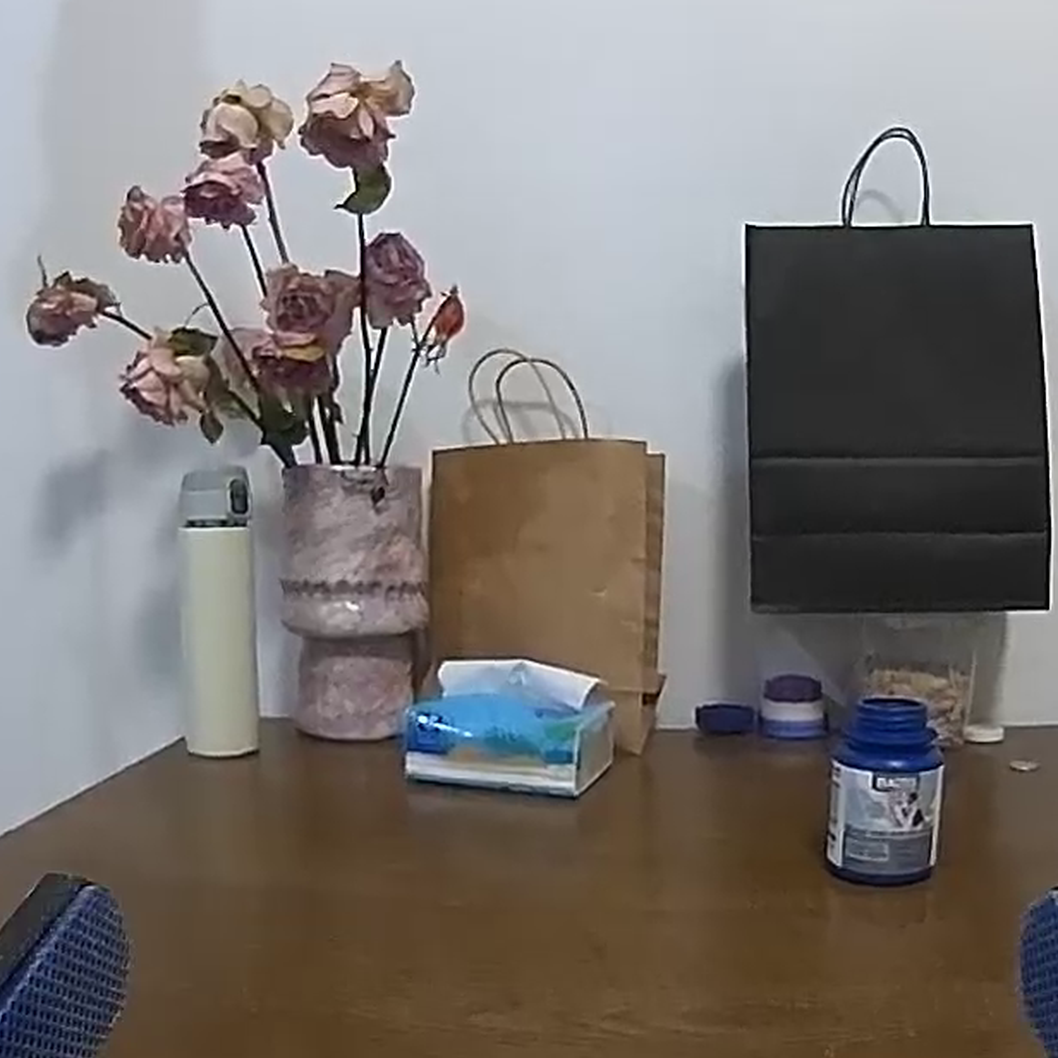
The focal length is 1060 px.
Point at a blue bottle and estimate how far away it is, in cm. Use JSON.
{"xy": [887, 766], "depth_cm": 55.4}
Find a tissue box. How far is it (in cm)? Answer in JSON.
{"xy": [524, 727], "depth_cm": 74.8}
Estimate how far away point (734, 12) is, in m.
0.933
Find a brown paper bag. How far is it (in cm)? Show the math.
Location: (543, 533)
Opposite edges: (427, 552), (661, 554)
Size in pixels = √((661 - 427)² + (554 - 552)²) = 234 px
Actual size ≈ 21.3 cm
Distance from the camera = focal length · actual size / size in pixels = 1060 · 21.3 / 234 = 96.5 cm
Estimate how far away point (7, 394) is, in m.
1.022
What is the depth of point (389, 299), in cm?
80.2
